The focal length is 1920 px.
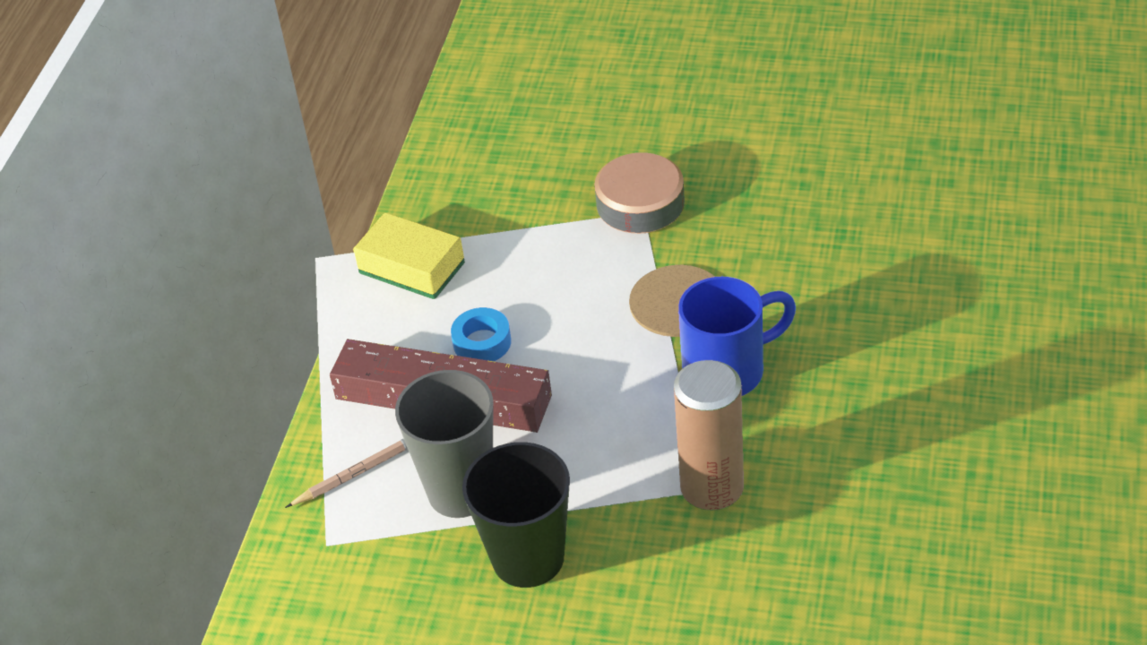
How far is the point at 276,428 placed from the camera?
2575mm

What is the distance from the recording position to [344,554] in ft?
5.226

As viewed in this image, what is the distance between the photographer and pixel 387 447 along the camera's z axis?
5.434 feet

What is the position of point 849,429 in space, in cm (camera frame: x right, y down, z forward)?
(23.6, 9.2, 164.2)

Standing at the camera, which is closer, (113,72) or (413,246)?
(413,246)

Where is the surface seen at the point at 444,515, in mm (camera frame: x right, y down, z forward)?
(-108, 162, 1610)

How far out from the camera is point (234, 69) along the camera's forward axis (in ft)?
7.591

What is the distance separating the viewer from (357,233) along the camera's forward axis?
294.7 cm

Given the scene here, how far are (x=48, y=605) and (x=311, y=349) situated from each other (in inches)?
30.68

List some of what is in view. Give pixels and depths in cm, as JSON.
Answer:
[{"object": "pencil", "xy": [350, 472], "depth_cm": 164.1}]

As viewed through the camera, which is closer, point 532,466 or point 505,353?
point 532,466

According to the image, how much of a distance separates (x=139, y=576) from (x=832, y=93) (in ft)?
3.106

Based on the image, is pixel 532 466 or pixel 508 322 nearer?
pixel 532 466

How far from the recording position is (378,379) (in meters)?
1.679

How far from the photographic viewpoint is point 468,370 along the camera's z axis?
5.503 feet

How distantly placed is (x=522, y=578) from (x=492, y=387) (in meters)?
0.194

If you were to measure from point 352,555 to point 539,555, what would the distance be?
172mm

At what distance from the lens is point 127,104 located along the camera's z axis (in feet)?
6.679
